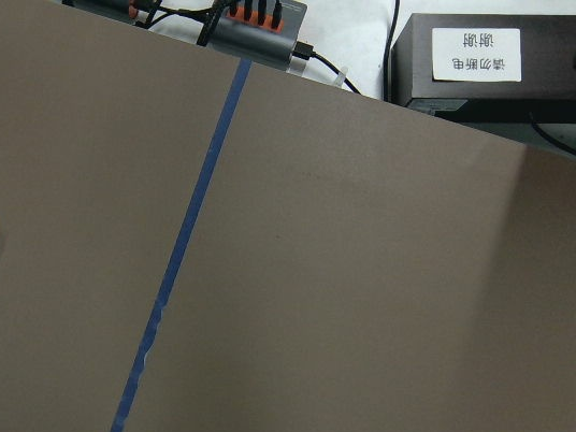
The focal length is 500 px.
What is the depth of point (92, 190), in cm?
42.7
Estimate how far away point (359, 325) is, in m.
0.412
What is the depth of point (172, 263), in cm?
42.0
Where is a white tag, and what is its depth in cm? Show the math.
Position in the image: (466, 54)
Endpoints: (432, 54), (520, 54)
Apparent size = 520 - 432 = 88 px
Real size ≈ 8.0 cm
Depth = focal length * real size / apparent size = 500 * 8.0 / 88 = 45.5 cm
